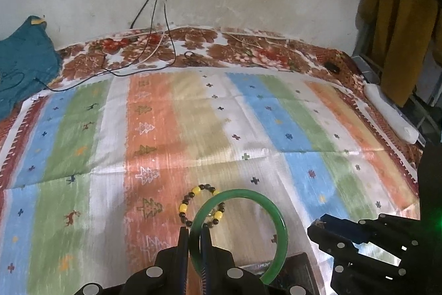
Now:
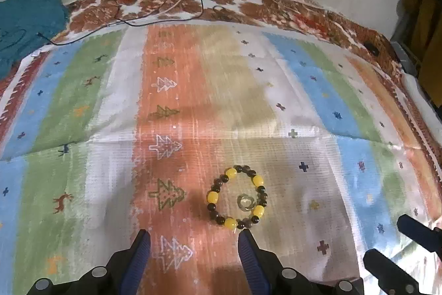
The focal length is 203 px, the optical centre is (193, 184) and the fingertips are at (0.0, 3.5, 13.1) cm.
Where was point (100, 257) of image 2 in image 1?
[102, 254]
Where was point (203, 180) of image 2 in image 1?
[176, 197]
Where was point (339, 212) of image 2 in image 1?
[289, 213]
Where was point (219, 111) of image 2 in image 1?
[186, 146]
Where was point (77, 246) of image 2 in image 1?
[84, 248]
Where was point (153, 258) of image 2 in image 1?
[141, 250]
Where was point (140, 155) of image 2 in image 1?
[129, 182]
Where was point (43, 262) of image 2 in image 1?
[56, 262]
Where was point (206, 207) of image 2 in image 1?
[178, 215]
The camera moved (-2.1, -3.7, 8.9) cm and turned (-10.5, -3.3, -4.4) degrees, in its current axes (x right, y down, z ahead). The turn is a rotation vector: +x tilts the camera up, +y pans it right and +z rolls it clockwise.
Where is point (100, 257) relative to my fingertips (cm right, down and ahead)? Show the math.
Match in image 1: (102, 254)
Lens distortion: large, but it mostly cancels out here
With the camera's turn undone = (102, 254) rotated by (10.5, 3.3, 4.4) degrees = (116, 207)
Shift in y = 207 - 257 = -50 px
Pixels from centre = 207 - 184 = 23 px
Depth = (focal length * move down - pixels from centre * move ahead) / shift = (203 * (-3.7) - 23 * 8.9) / (-50) = (-751.1 - 204.7) / (-50) = -955.8 / (-50) = 19.1 cm
Right of the camera ~ -9.9 cm
Down from the camera ~ 7.8 cm
Offset = (right, down, depth) - fingertips = (-9.9, 7.8, 19.1) - (0.0, 3.5, 13.1) = (-9.9, 4.3, 6.0) cm
If I closed now, would that point be between the fingertips? no
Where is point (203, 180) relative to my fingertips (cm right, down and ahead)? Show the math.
Match in image 1: (176, 197)
Lens distortion: small
With the camera's turn undone = (176, 197) rotated by (10.5, 3.3, 4.4) degrees = (188, 159)
Shift in y = 159 - 180 = -21 px
Pixels from centre = 159 - 184 = -25 px
Depth = (focal length * move down - pixels from centre * move ahead) / shift = (203 * (-3.7) - (-25) * 8.9) / (-21) = (-751.1 - (-222.5)) / (-21) = -528.6 / (-21) = 25.2 cm
Right of the camera = (x - centre x) * depth / focal length = (203 - 193) * 25.2 / 203 = 1.2 cm
Down from the camera = (y - centre y) * depth / focal length = (180 - 184) * 25.2 / 203 = -0.5 cm
Offset = (right, down, depth) - fingertips = (1.2, -0.5, 25.2) - (0.0, 3.5, 13.1) = (1.2, -4.0, 12.1) cm
If I closed now, would that point be between the fingertips? no
